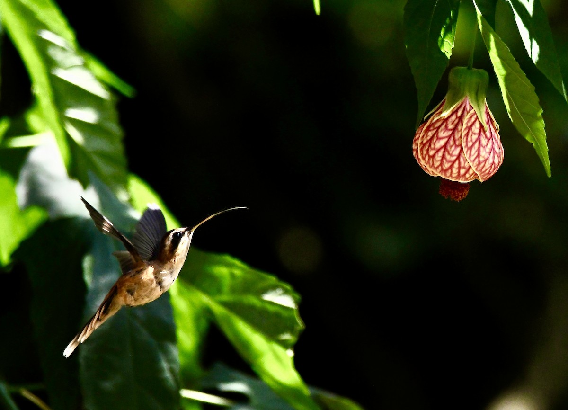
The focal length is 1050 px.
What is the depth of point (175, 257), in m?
0.432
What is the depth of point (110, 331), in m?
0.643
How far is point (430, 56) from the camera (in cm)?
46.9
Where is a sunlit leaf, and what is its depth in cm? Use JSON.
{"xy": [517, 93], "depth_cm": 47.2}
